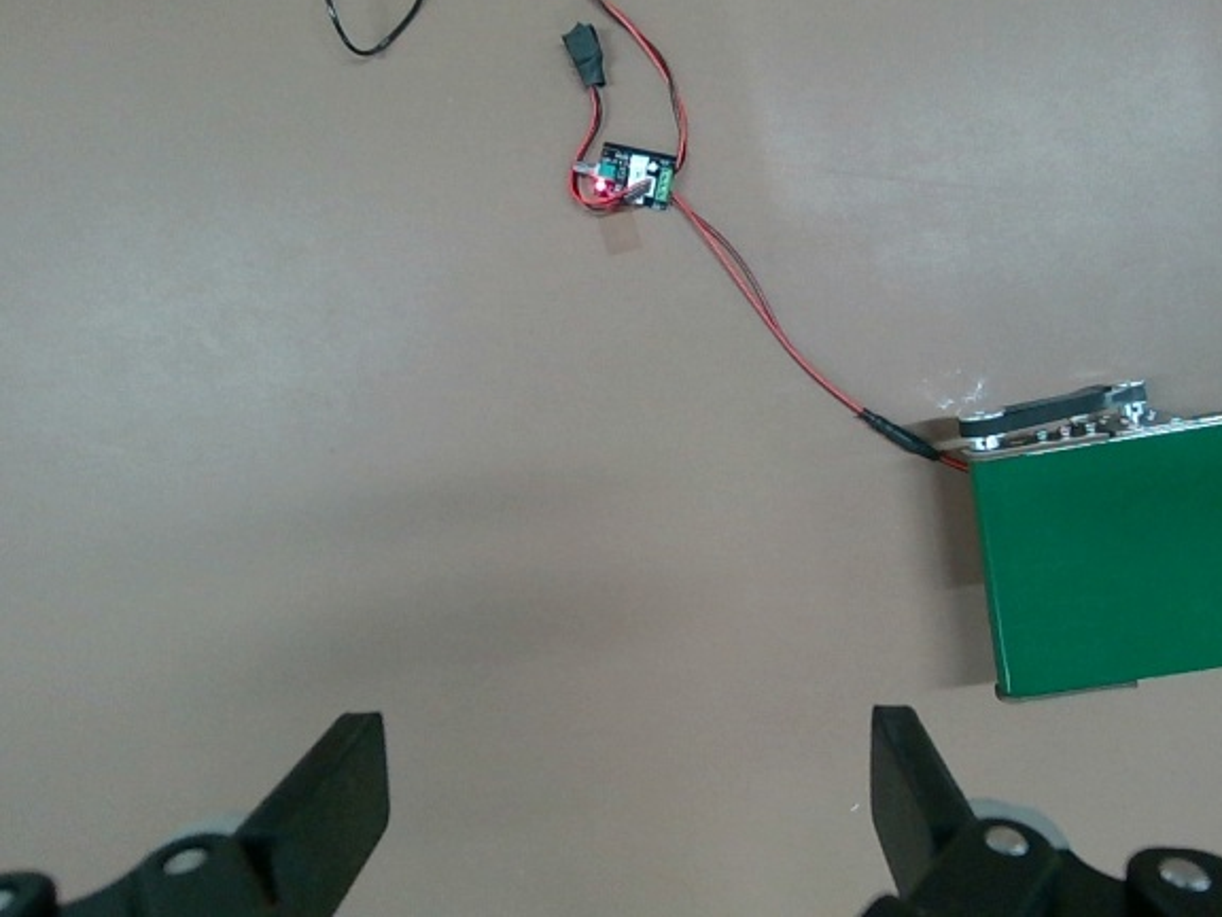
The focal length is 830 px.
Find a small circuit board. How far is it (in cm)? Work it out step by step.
Position in the image: (624, 168)
Endpoints: (597, 168), (670, 183)
Size in pixels = sqrt((670 - 597)^2 + (183 - 168)^2) = 75 px
Real size: about 4.8 cm
Depth = focal length * real size / size in pixels = 830 * 4.8 / 75 = 53.1 cm
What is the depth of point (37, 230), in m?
0.564
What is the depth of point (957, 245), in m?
0.535
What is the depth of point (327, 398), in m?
0.569
